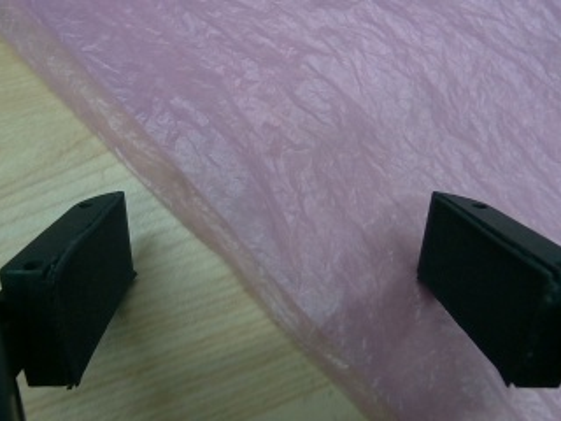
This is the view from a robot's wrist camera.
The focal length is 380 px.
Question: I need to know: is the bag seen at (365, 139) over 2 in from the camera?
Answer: Yes.

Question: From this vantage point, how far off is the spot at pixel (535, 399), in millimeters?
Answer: About 91 mm from the camera.

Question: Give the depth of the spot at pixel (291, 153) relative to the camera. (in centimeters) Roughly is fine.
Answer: Somewhere near 12 cm.

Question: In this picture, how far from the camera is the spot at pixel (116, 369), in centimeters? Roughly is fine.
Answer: Roughly 9 cm.

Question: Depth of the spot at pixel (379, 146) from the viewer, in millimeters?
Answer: Approximately 111 mm.

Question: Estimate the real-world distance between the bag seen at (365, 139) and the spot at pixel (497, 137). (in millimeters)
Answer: Best guess: 39 mm.

